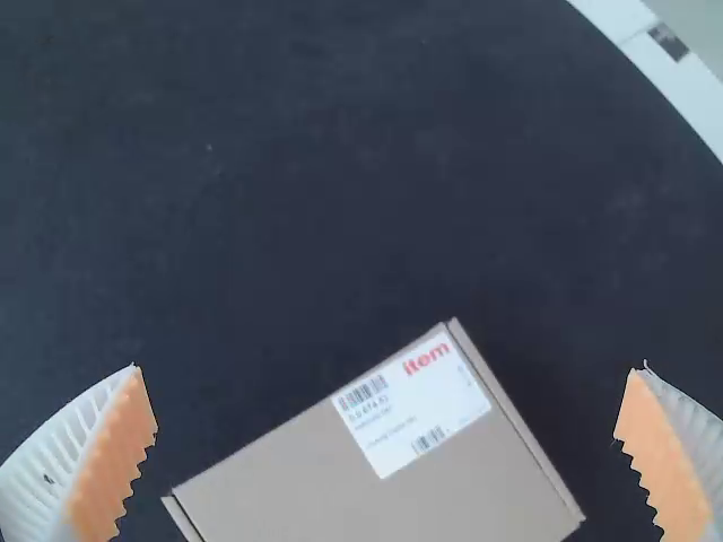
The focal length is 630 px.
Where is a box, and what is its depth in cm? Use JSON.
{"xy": [420, 452], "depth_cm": 27.2}
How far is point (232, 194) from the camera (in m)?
0.41
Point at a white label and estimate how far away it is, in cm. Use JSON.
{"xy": [400, 411], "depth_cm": 27.7}
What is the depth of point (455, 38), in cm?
49.4
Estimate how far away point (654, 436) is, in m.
0.11
